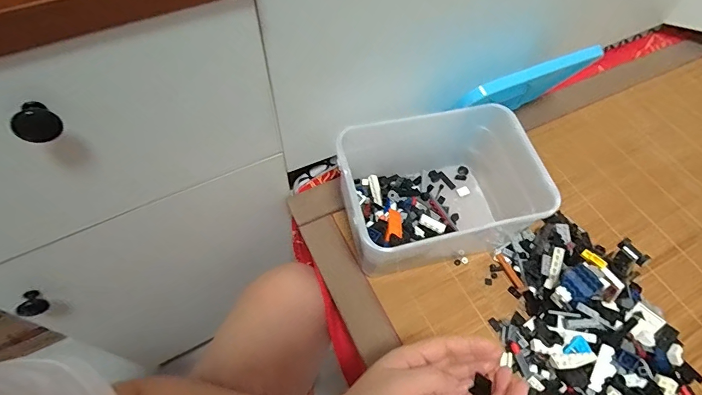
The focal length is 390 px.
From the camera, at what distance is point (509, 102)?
1.853 feet

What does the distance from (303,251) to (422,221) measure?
0.184m

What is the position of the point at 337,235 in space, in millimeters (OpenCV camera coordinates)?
(-17, 49, 498)

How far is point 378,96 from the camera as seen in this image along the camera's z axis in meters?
0.508

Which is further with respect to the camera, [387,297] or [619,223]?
[619,223]

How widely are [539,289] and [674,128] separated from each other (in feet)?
1.305

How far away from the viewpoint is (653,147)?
600 millimetres

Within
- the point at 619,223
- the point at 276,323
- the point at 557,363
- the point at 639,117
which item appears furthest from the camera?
the point at 639,117

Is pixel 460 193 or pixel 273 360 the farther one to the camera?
pixel 460 193

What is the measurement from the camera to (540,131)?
0.595 meters

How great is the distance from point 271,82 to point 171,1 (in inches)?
4.52

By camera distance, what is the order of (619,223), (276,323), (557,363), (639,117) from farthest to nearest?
(639,117) → (619,223) → (276,323) → (557,363)

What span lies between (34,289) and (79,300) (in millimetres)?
64

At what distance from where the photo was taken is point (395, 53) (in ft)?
1.623

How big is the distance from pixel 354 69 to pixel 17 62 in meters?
0.310

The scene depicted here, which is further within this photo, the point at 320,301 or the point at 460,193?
the point at 460,193

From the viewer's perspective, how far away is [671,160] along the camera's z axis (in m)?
0.587

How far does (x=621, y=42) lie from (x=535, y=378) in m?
0.647

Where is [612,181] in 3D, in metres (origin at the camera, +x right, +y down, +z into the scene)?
(0.380, -0.023, 0.565)

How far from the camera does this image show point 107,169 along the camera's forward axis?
0.366 metres

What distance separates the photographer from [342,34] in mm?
423

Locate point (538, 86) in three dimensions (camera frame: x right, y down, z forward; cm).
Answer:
(26.9, -15.9, 55.8)

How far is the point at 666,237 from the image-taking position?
52.0cm
